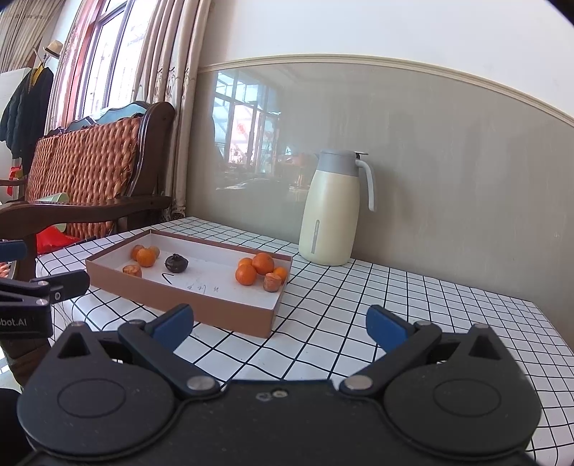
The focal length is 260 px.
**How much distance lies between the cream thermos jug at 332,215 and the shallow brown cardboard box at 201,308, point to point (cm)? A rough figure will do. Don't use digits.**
thirty-seven centimetres

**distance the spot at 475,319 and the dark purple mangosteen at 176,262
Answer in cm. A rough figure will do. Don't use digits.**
sixty-one centimetres

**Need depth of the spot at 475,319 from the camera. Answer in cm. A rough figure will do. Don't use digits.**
forty-three centimetres

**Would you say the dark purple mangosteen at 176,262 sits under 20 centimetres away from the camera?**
no

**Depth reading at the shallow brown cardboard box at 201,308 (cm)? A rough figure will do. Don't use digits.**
thirty-five centimetres

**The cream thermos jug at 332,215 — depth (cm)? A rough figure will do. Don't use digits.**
sixty centimetres

